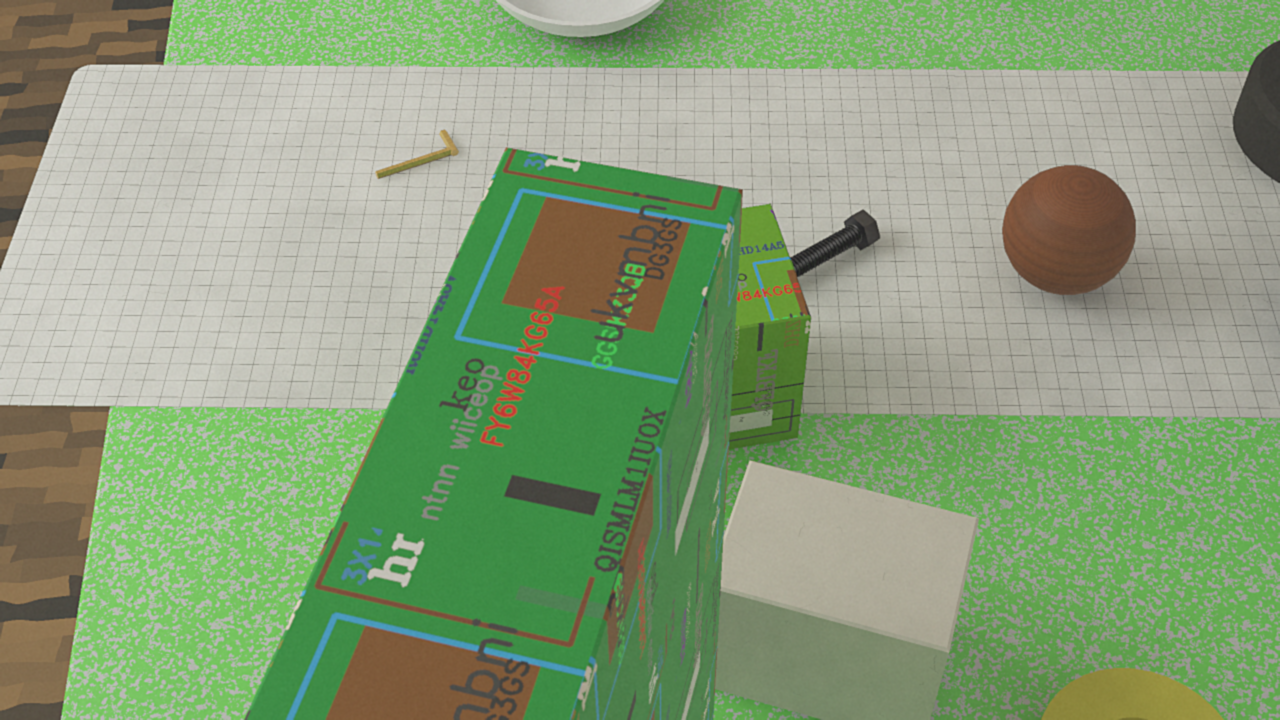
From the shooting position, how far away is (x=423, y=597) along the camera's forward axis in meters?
0.287

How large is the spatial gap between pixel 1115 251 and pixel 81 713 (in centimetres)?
45.2

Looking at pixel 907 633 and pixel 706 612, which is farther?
pixel 907 633

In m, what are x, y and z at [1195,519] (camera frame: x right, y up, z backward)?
(0.222, -0.064, -0.636)

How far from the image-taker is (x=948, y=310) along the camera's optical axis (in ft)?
2.318

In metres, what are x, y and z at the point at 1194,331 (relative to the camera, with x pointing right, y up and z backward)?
(0.243, 0.012, -0.698)

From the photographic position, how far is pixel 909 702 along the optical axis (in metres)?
0.553

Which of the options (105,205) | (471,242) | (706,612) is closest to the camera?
(471,242)

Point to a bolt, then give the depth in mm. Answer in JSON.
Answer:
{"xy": [838, 242], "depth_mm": 718}

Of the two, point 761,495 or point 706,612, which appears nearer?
point 706,612

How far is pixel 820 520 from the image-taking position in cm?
55.2

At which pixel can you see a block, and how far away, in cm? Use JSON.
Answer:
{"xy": [838, 597], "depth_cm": 53.3}

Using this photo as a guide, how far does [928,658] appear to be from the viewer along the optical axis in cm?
52.7

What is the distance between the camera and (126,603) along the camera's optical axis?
0.617m

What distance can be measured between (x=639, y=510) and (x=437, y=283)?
43.5cm

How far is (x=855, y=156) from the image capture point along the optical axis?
76.9cm

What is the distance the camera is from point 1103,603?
0.613 metres

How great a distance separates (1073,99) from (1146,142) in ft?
0.142

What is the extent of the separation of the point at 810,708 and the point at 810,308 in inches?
7.81
